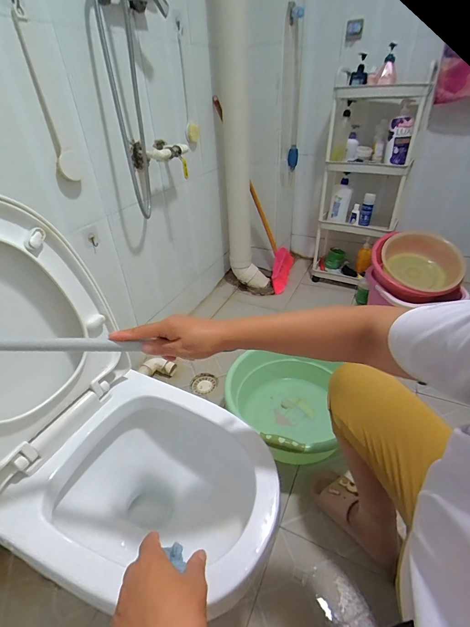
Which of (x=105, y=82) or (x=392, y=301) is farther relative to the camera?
(x=392, y=301)

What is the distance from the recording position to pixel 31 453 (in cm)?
52.2

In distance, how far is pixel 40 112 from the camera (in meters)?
0.738

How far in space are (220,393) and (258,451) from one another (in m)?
0.546

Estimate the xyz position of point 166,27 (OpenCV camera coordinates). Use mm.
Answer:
(-218, -914, 1016)

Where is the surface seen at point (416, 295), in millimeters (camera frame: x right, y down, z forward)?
(659, -64, 1155)

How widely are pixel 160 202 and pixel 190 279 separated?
0.404 meters

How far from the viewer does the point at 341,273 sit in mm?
1691

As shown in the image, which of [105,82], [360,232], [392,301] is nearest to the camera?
[105,82]

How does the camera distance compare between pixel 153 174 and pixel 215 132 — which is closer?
pixel 153 174

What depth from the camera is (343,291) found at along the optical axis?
162.3 cm

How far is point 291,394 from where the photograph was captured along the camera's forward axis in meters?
1.086

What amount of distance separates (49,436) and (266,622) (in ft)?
1.848

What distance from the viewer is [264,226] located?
5.447ft

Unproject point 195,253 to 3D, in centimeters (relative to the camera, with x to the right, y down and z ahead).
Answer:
(-18.3, -28.0, 147.4)

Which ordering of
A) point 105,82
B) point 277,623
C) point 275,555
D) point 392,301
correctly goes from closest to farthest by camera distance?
point 277,623 → point 275,555 → point 105,82 → point 392,301

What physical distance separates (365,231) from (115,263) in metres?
1.102

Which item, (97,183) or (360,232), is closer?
(97,183)

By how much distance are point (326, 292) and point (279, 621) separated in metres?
1.314

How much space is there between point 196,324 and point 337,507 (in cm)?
63.0

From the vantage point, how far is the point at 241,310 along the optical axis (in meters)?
1.506

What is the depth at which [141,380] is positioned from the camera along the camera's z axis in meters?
0.691

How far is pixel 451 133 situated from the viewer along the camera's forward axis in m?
1.378
